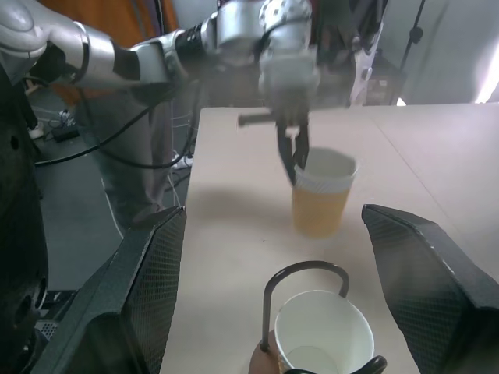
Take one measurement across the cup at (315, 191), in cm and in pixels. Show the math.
Real span ≈ 5.9 cm
Endpoints: (295, 184), (345, 201)
Apparent span = √((345 − 295)² + (201 − 184)²) = 53 px
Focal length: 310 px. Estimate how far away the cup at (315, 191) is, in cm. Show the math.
Depth = focal length × real span ÷ apparent span = 310 × 5.9 ÷ 53 = 34.5 cm
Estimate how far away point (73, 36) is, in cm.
30.9
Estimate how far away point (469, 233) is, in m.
0.423
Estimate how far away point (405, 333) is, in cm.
7.7
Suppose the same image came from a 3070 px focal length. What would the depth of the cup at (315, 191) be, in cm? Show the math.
Depth = focal length × real span ÷ apparent span = 3070 × 5.9 ÷ 53 = 341.8 cm
